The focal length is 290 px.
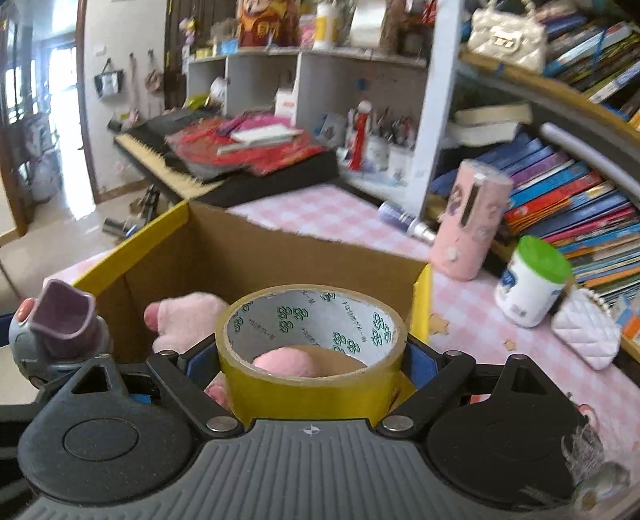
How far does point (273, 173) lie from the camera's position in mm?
565

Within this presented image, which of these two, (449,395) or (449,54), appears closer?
(449,395)

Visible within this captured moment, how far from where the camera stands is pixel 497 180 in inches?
12.96

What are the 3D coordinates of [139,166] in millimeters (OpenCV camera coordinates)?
(-508, -297, 754)

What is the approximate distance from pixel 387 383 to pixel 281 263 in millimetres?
193

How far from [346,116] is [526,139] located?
532mm

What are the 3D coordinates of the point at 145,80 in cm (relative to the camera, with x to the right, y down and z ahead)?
(-134.5, -152.6, 184.3)

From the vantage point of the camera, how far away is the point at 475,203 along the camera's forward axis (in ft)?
1.148

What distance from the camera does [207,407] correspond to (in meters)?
0.062

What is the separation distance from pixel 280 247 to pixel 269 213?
27.3 cm

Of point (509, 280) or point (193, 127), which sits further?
point (193, 127)

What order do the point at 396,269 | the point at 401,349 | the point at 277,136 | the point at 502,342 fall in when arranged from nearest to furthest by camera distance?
1. the point at 401,349
2. the point at 396,269
3. the point at 502,342
4. the point at 277,136

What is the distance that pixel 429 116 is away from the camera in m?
0.427

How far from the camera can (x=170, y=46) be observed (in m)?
1.712

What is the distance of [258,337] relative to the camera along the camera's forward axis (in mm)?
148

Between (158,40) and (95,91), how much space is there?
0.662 metres

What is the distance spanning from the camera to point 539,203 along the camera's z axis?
1.327 ft

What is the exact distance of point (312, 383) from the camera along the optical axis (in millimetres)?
88

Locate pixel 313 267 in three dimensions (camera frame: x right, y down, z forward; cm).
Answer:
(0.4, 0.2, 27.1)

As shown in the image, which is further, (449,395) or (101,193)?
(101,193)

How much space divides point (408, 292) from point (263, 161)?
17.19 inches

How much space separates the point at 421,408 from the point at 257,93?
121.6cm

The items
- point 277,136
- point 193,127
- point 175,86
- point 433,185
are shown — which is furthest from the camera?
point 175,86
